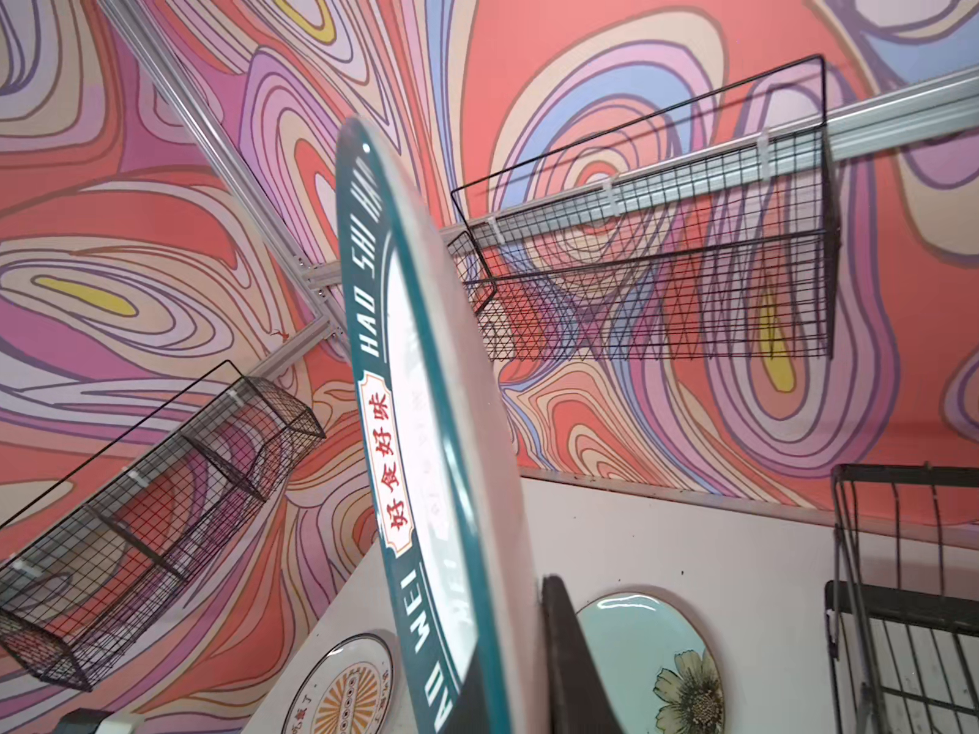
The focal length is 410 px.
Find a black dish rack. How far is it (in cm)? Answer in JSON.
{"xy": [67, 605], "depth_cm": 51.5}
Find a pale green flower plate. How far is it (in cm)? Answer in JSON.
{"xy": [650, 653], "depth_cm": 49.3}
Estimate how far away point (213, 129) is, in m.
0.668
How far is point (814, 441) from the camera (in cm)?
51.8
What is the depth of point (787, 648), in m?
0.450
